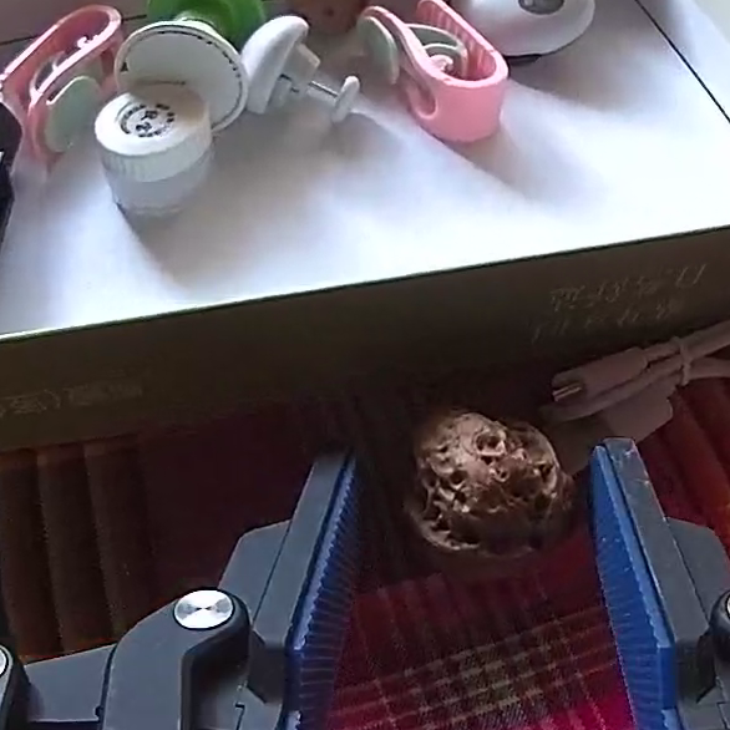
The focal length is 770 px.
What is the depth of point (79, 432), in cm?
12.6
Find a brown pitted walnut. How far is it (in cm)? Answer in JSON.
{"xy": [492, 496], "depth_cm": 11.1}
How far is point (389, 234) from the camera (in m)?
0.171
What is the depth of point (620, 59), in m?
0.225
